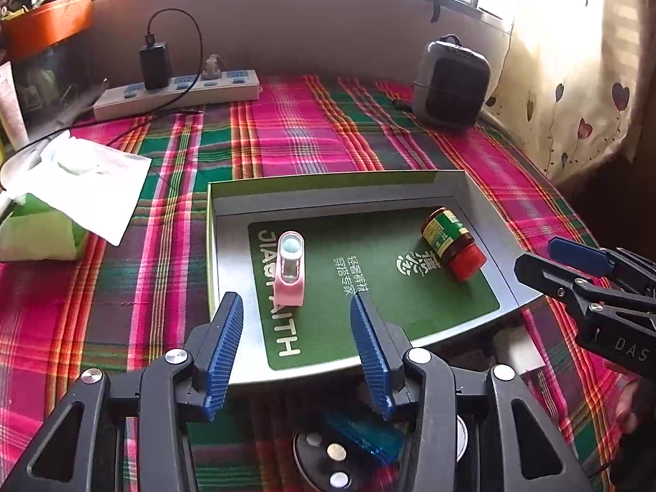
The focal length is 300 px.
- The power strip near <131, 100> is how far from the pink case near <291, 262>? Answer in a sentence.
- A string stretched from the pink case near <291, 262> to the power strip near <131, 100> would measure 0.349 metres.
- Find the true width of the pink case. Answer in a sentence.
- The span of the pink case from edge to edge is 0.018 metres.
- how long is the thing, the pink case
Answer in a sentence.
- The true length of the pink case, not its pixel size, is 0.050 metres.
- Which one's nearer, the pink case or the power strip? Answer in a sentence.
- Weighing the pink case against the power strip for camera distance, the nearer is the pink case.
